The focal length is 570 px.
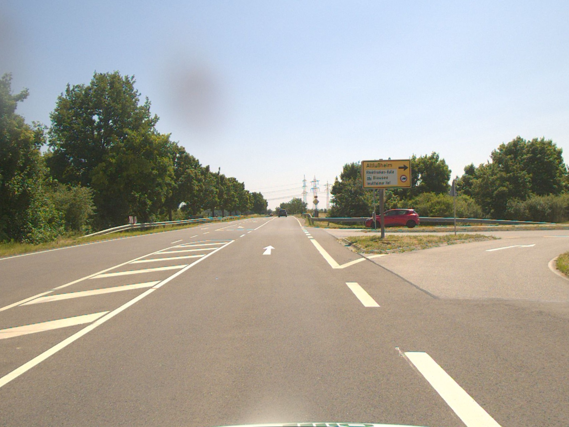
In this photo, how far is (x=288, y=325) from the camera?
7.72 meters

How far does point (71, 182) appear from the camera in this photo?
4505 cm

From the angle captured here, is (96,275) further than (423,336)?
Yes

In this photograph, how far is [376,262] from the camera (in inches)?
662

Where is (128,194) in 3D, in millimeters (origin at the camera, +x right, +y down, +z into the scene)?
(-12632, -1478, 46738)

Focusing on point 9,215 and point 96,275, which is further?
point 9,215

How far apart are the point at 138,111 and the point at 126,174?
633 centimetres

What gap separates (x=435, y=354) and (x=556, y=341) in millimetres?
1718

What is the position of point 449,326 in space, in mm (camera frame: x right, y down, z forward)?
(2236, 1465, 7742)

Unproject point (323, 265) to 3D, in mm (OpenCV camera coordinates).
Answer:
(1070, 1369, 15816)

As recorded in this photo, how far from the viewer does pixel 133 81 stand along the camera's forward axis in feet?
158

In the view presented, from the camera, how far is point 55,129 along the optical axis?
154 ft

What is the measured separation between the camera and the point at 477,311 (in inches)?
342

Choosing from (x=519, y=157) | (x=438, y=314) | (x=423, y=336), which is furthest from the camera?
(x=519, y=157)

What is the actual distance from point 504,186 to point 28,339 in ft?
216

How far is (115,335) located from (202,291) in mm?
3856

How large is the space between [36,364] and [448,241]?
21.8 metres

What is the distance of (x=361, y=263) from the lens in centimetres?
1631

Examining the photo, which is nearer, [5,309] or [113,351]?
[113,351]

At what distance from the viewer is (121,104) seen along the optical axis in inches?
1798

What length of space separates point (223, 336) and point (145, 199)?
150 ft

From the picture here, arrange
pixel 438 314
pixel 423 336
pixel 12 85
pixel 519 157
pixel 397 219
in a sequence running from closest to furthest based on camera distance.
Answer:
pixel 423 336 → pixel 438 314 → pixel 12 85 → pixel 397 219 → pixel 519 157

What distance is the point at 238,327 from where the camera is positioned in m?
7.69
